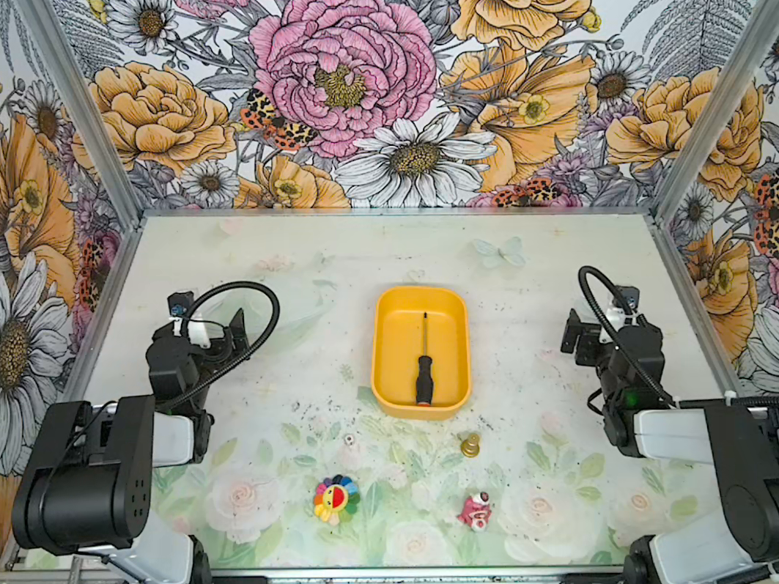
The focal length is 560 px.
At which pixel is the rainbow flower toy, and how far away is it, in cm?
(336, 498), 83.5 cm
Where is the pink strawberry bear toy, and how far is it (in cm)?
(476, 511), 79.4 cm
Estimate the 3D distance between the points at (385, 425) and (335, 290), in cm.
30.0
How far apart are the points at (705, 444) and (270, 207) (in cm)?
97.3
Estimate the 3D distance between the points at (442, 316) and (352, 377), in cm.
20.7
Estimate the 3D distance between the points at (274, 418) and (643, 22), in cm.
92.1
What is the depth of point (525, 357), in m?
1.011
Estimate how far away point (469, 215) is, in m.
1.265
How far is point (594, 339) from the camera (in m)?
0.854
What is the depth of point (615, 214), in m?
1.259
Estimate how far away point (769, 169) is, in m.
0.952
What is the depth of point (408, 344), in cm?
101.1
